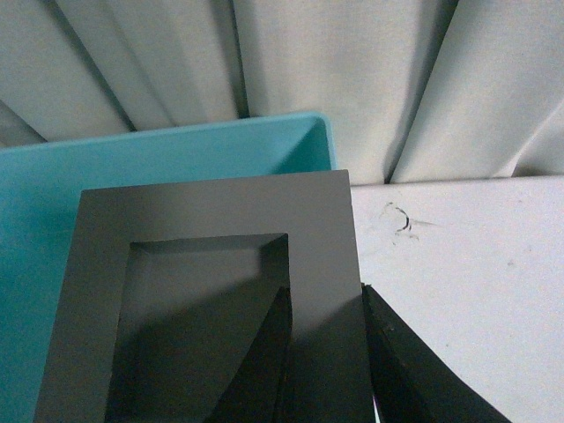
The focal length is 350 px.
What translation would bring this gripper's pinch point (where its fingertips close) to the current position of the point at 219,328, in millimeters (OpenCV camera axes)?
(-26, 10, 1)

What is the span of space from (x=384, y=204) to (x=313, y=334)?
0.772 feet

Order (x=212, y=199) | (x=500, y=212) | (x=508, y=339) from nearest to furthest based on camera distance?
(x=212, y=199) < (x=508, y=339) < (x=500, y=212)

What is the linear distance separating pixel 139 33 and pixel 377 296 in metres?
0.17

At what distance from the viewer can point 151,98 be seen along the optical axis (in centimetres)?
21.7

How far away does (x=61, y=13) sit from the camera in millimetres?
183

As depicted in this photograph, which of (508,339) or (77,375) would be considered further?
(508,339)

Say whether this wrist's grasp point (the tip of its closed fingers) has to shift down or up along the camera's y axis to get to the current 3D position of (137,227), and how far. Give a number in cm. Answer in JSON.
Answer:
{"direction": "up", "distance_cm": 1.9}

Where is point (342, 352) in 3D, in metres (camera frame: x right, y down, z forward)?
(0.014, 0.033, 0.084)

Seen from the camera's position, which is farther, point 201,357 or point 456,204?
point 456,204

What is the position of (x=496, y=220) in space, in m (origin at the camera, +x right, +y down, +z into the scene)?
(0.176, 0.004, 0.286)

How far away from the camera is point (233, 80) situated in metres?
0.22

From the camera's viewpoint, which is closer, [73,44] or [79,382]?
[79,382]

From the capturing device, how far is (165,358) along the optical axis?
100 mm

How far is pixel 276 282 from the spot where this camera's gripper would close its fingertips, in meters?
0.01

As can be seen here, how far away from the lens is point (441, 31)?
0.633ft

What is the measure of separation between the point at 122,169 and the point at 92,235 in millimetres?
172

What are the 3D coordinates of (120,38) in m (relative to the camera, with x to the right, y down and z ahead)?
(-0.083, -0.091, 0.179)

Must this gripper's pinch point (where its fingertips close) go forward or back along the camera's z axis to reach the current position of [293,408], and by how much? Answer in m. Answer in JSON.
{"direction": "back", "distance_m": 0.019}

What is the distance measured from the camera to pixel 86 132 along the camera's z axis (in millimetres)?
247

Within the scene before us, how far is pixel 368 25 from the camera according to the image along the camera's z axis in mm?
183

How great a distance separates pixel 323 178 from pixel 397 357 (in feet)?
0.17

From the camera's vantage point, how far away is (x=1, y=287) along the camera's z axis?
0.30 meters

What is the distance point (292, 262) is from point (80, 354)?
0.06m

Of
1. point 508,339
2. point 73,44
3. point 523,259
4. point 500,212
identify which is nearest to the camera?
point 73,44

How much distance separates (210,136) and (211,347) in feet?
0.53

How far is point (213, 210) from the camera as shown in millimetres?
101
